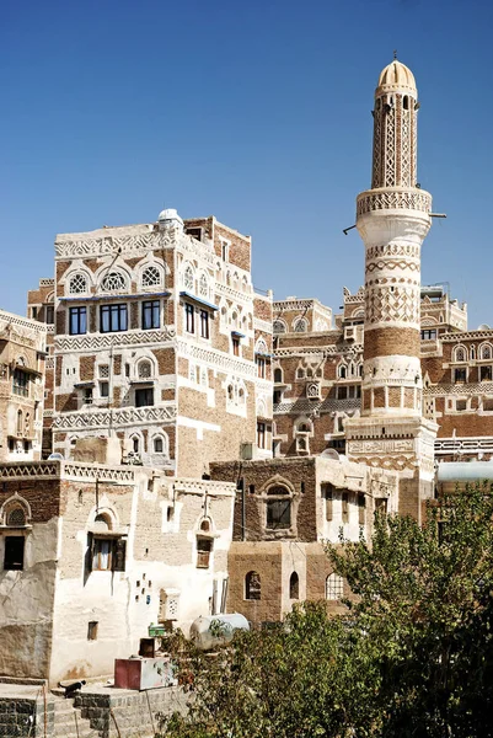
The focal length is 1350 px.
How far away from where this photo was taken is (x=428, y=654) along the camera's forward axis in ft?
81.6

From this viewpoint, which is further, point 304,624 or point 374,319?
point 374,319

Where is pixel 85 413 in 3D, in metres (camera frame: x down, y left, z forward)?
(1.67, 5.98, 50.03)

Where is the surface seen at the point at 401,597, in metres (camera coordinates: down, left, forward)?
(5.08, -3.45, 30.05)

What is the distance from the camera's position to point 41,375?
5488cm

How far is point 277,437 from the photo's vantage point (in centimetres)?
6850

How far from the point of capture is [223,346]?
5275 centimetres

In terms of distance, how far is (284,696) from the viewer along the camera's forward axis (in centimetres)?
2569

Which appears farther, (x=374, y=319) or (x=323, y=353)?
(x=323, y=353)

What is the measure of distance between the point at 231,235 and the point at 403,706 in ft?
109

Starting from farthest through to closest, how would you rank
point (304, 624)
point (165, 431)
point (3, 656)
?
1. point (165, 431)
2. point (3, 656)
3. point (304, 624)

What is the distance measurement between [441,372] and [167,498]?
105 feet

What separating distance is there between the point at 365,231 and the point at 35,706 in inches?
1067

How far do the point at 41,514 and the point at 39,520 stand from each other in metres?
0.16

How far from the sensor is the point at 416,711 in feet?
78.6

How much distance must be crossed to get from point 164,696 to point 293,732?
9.00 metres

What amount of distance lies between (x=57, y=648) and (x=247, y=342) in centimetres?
2318

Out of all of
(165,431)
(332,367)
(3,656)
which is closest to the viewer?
(3,656)

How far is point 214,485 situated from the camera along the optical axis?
41.8m

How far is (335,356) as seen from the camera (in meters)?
68.8

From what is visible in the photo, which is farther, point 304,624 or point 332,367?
point 332,367

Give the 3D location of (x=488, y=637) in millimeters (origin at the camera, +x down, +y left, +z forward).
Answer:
(4823, -4348, 24203)

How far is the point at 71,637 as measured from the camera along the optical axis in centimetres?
3447
